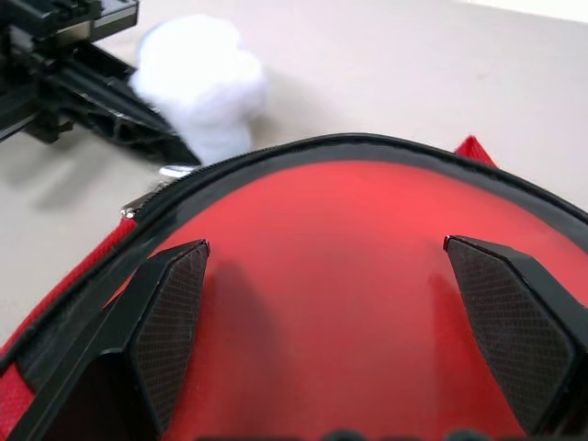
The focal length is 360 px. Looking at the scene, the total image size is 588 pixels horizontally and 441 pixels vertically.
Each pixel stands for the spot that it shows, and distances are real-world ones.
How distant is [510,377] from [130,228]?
10.4 centimetres

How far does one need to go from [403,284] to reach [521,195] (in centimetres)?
6.7

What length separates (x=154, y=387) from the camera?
6.7 centimetres

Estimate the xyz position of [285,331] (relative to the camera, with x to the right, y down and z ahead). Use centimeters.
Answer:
(-0.1, 3.0, 9.7)

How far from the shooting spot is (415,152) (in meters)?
0.144

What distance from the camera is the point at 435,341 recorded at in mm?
93

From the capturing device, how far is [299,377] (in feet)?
0.291

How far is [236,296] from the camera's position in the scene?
104mm

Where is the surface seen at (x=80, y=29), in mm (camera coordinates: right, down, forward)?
(-89, -82, 154)

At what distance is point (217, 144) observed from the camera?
159 millimetres

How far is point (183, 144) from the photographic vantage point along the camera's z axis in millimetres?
161

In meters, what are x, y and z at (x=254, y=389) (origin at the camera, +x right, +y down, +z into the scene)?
(-0.008, 0.040, 0.087)

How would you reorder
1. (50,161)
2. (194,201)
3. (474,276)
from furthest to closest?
(50,161), (194,201), (474,276)

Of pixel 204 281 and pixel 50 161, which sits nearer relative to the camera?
pixel 204 281

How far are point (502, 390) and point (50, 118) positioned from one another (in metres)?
0.194

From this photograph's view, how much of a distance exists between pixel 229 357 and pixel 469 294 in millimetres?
63

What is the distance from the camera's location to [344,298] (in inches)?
4.01

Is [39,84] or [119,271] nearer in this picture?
[119,271]

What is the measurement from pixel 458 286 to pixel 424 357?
0.071ft

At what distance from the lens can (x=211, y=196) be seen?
125 mm

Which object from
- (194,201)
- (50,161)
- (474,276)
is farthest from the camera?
(50,161)

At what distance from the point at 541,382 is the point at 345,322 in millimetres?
45

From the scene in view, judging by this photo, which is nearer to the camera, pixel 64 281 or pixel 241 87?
pixel 64 281
